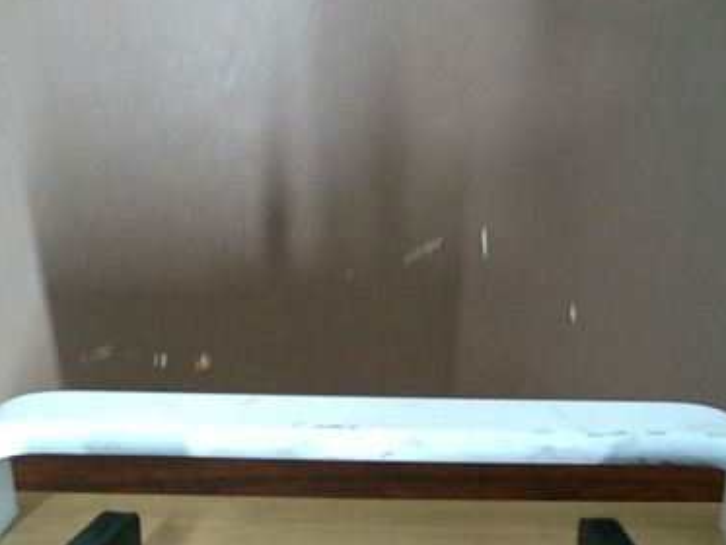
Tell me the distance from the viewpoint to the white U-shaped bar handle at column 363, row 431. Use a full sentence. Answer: The estimated depth of the white U-shaped bar handle at column 363, row 431 from the camera is 15.9 centimeters.
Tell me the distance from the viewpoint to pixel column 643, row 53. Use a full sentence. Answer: The estimated depth of pixel column 643, row 53 from the camera is 25.8 centimeters.
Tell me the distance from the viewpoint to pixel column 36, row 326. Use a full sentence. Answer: The estimated depth of pixel column 36, row 326 from the camera is 31.5 centimeters.
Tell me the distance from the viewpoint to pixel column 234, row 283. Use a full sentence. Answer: The estimated depth of pixel column 234, row 283 from the camera is 30.2 centimeters.
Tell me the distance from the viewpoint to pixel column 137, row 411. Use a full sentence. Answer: The estimated depth of pixel column 137, row 411 from the camera is 16.7 centimeters.
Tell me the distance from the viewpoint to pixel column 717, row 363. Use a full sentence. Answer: The estimated depth of pixel column 717, row 363 from the camera is 30.4 centimeters.
